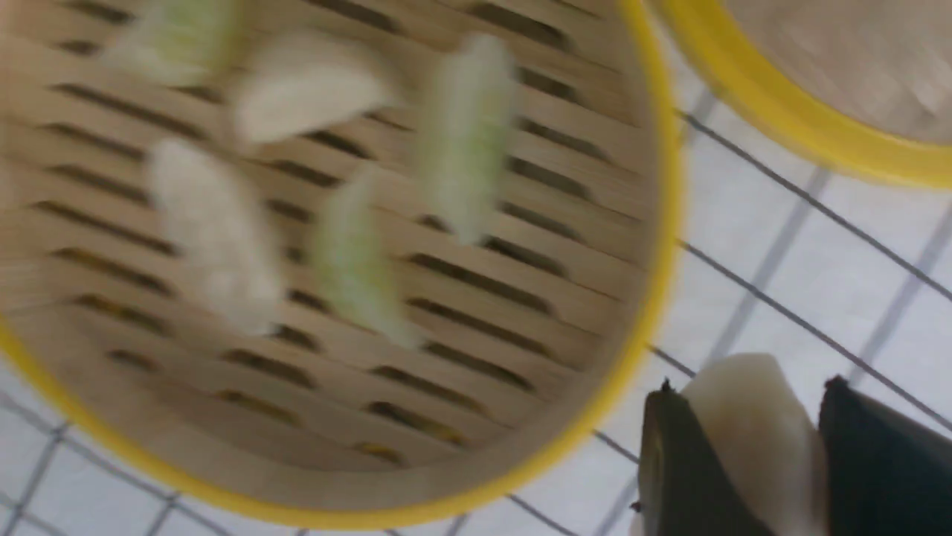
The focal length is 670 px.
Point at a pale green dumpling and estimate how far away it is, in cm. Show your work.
Position in the image: (348, 255)
Edges: (317, 276), (386, 257)
Size in the image = sqrt((386 - 317)^2 + (276 - 257)^2) = 72 px
Actual size: about 2.6 cm
Depth = focal length * actual size / size in the image = 670 * 2.6 / 72 = 24.2 cm
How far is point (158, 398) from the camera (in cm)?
23.4
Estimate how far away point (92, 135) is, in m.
0.233
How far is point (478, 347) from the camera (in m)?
0.238
